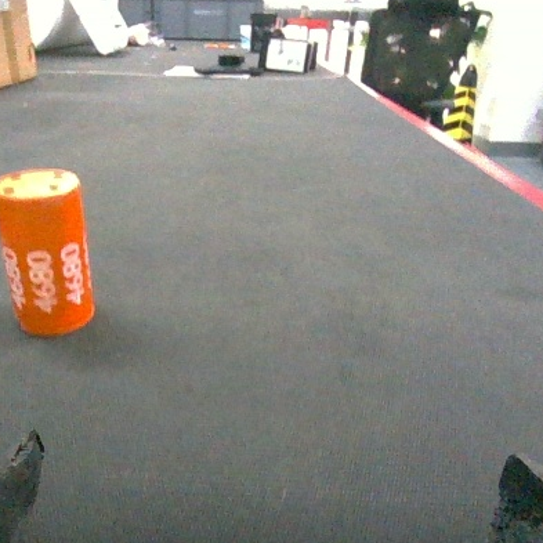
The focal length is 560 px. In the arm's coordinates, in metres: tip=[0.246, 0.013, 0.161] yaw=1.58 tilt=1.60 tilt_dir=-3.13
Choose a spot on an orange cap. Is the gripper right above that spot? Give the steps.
Orange cap: at (43, 253)
Going straight down, the gripper lands: below the picture
Offset right in the picture ≈ -0.092 m
Offset up in the picture ≈ 0.197 m
Picture right, in the arm's axes = (cos(yaw), sin(yaw)) = (cos(1.58), sin(1.58)) = (-0.009, 1.000)
Picture up, in the arm's axes = (-sin(yaw), cos(yaw)) = (-1.000, -0.009)
Move = offset right × picture right + offset up × picture up = -0.092 × (-0.009, 1.000) + 0.197 × (-1.000, -0.009) = (-0.196, -0.094) m
New position = tip + move = (0.246, 0.013) + (-0.196, -0.094) = (0.050, -0.081) m
Length of the move = √((-0.196)² + (-0.094)²) = 0.217 m
Lined up (within 0.02 m)? 0.217 ≥ 0.02, so no
